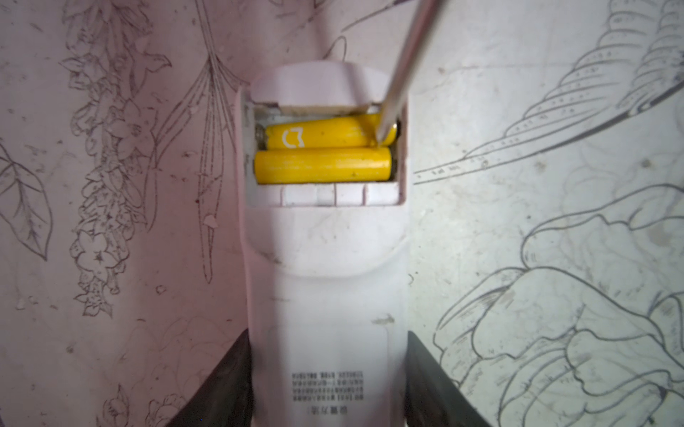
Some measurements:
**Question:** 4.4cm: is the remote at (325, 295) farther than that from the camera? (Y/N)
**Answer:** Y

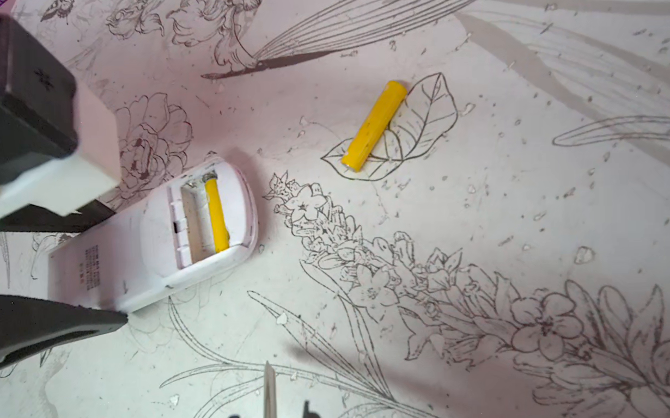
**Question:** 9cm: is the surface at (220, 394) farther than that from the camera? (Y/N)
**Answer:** Y

